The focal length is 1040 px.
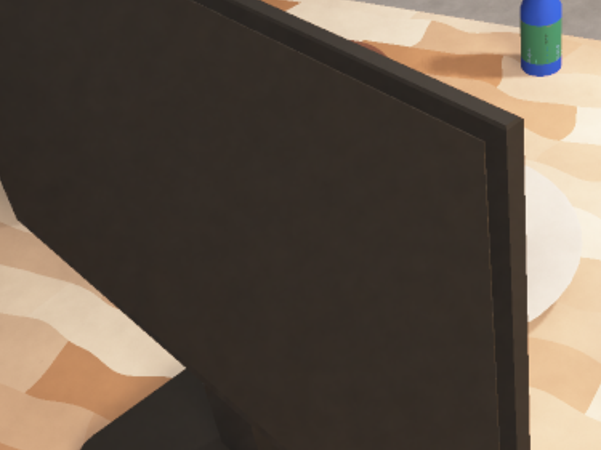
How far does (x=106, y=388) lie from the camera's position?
0.852 m

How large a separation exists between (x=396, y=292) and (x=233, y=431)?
35.4 cm

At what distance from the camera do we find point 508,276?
0.352 m

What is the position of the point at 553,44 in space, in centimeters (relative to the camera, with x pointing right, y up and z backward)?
(26.2, 18.7, -106.8)

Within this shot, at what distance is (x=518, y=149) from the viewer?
32.0 centimetres

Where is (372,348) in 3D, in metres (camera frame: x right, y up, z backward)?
(0.032, -0.055, -0.464)

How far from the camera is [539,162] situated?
985 millimetres

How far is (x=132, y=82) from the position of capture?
51.7cm

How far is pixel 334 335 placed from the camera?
0.490 m

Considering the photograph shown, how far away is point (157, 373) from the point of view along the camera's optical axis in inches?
33.66

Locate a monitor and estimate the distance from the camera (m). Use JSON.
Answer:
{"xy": [247, 242], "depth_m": 0.511}

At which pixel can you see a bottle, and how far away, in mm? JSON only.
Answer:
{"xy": [540, 26], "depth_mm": 1052}

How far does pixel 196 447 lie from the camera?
77.9 centimetres
